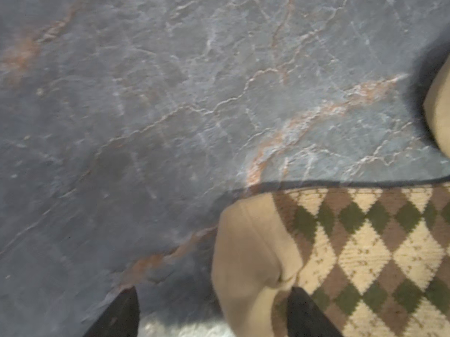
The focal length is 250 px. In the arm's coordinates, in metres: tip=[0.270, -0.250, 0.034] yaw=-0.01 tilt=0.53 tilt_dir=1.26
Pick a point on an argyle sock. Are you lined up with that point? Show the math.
Argyle sock: pixel (427, 268)
Going straight down, the gripper lands at: (199, 280)
Offset right in the picture: about 0.119 m
Offset up in the picture: about 0.000 m
Picture right, in the arm's axes = (cos(yaw), sin(yaw)) = (cos(-0.01), sin(-0.01)) = (1.000, -0.010)
Picture up, in the arm's axes = (-sin(yaw), cos(yaw)) = (0.010, 1.000)
Move = offset right * picture right + offset up * picture up = 0.119 * (1.000, -0.010) + 0.000 * (0.010, 1.000) = (0.119, -0.001) m
Goal = tip + move = (0.270, -0.250) + (0.119, -0.001) = (0.389, -0.251) m
Distance to move = sqrt(0.119^2 + (-0.001)^2) = 0.119 m
Lined up (within 0.02 m)? 0.119 >= 0.02, so no
